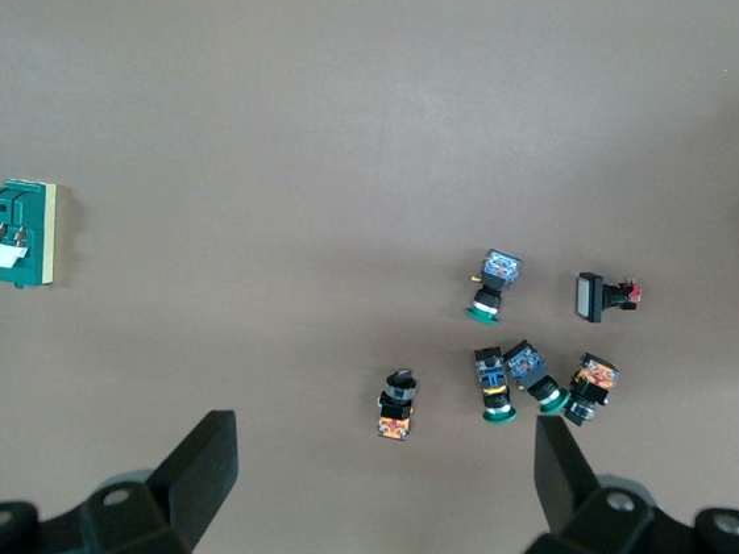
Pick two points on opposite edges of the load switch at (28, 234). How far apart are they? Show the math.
True size ≈ 11.9 cm
Opposite edges: (28, 182), (28, 286)
Apparent size = 286 - 182 = 104 px
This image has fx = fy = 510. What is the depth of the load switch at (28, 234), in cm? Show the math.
Distance = focal length · true size / apparent size = 510 · 11.9 / 104 = 58.4 cm
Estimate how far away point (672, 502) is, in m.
0.595
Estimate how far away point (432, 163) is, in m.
0.566
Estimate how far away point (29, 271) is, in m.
0.578
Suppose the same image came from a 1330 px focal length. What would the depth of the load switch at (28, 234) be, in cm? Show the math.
Distance = focal length · true size / apparent size = 1330 · 11.9 / 104 = 152.2 cm
